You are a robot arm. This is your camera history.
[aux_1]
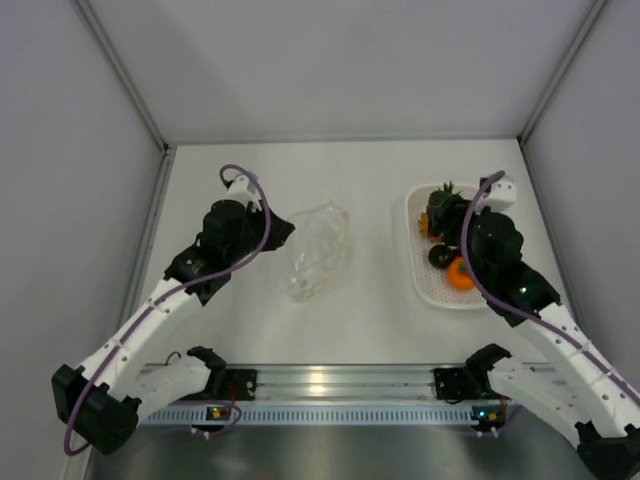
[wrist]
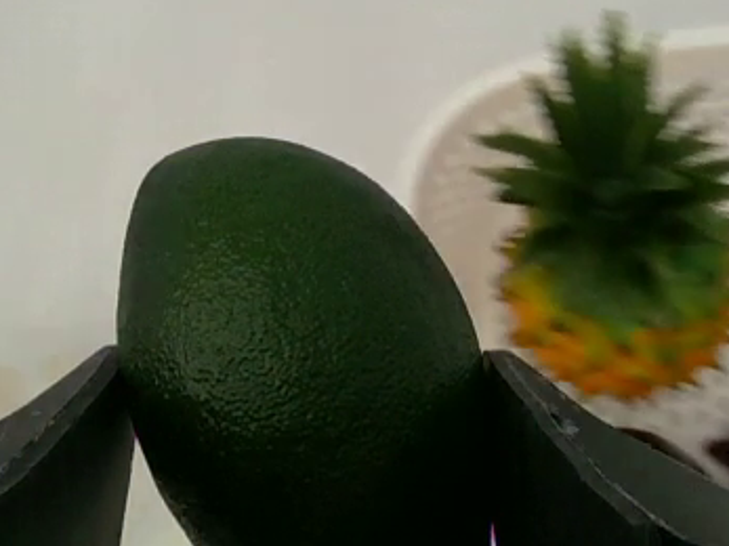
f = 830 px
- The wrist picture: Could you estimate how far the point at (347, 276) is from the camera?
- 4.7 in.
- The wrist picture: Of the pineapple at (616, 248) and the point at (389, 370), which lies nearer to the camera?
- The point at (389, 370).
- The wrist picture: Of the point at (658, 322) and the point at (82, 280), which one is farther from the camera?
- The point at (82, 280).
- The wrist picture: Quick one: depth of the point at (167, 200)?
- 5.1 in.
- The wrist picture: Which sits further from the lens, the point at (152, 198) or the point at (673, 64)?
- The point at (673, 64).
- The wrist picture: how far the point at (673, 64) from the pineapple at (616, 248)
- 5.5 in.
